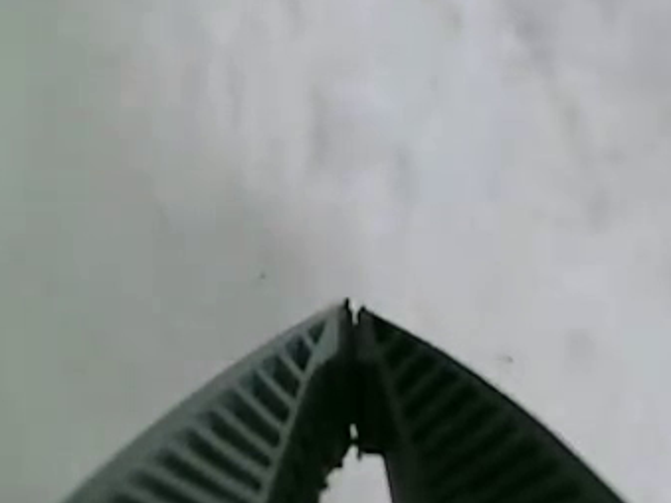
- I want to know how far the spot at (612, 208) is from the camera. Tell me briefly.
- The spot at (612, 208) has a depth from the camera of 15.0 centimetres.
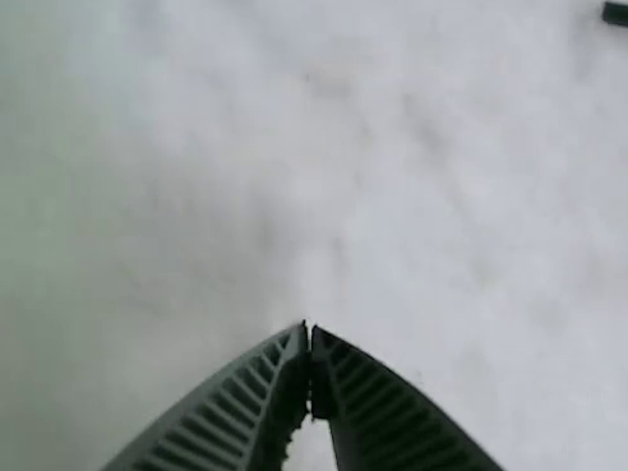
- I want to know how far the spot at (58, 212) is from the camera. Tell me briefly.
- The spot at (58, 212) has a depth from the camera of 14.7 centimetres.
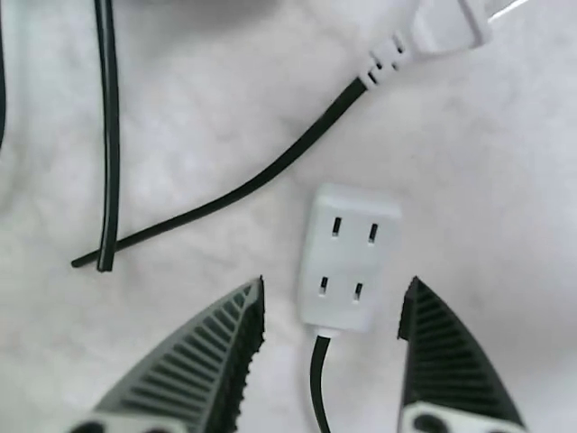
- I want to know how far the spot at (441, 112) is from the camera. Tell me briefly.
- The spot at (441, 112) has a depth from the camera of 13.9 centimetres.
